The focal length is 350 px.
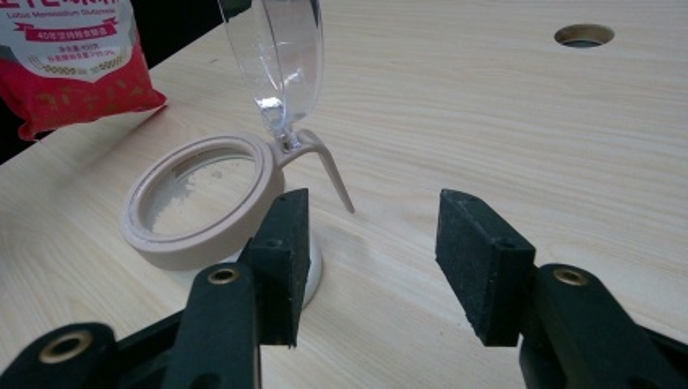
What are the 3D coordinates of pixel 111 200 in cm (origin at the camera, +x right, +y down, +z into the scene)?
(-22.4, 0.6, 33.9)

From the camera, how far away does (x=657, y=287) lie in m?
0.179

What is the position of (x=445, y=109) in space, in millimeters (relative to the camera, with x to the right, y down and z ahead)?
(91, -76, 315)

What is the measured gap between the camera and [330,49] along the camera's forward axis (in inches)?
17.70

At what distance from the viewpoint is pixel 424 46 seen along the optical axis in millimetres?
401

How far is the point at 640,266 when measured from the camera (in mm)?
188

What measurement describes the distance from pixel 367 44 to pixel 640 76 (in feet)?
0.901

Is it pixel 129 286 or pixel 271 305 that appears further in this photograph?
pixel 129 286

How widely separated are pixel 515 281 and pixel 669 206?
0.207 metres

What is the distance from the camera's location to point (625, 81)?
286 mm

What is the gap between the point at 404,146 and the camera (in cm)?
29.4

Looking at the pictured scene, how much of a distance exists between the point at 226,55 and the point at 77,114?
217 mm

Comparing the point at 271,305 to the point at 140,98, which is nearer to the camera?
the point at 271,305

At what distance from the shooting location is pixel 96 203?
13.38 inches

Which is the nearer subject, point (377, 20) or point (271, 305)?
point (271, 305)

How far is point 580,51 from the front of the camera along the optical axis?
329 mm

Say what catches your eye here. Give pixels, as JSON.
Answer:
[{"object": "jar", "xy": [202, 201]}]

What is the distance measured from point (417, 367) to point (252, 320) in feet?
0.490
